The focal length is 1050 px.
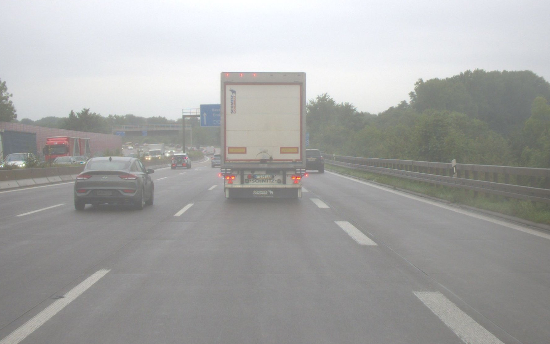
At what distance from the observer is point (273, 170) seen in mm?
31115

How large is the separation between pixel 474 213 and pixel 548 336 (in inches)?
715

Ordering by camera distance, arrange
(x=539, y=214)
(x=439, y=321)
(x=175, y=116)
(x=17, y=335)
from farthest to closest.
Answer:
1. (x=175, y=116)
2. (x=539, y=214)
3. (x=439, y=321)
4. (x=17, y=335)

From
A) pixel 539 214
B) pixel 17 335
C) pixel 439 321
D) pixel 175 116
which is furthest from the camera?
pixel 175 116

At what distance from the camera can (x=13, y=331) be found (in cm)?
904

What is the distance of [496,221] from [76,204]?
10.2 m

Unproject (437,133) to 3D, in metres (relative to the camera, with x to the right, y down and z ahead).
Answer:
(10.25, -2.40, 66.47)

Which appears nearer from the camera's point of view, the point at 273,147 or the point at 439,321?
the point at 439,321

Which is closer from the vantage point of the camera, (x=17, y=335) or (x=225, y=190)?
(x=17, y=335)

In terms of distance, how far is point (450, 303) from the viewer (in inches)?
431

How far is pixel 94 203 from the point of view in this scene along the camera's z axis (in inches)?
1017

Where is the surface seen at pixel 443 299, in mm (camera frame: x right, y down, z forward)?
(1786, 1343, 11157)

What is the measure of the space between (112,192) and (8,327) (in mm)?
16615

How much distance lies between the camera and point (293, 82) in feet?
102

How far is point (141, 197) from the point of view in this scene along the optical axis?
26.1 metres

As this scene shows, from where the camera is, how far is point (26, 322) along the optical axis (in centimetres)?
961

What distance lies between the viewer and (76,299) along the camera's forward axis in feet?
36.6

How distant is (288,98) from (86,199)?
785 centimetres

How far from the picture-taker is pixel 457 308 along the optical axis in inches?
420

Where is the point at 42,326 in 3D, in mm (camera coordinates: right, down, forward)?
(-2077, 1365, 9407)

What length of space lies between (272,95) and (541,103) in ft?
40.7

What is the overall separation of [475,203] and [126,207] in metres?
9.86

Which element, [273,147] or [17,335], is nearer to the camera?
[17,335]
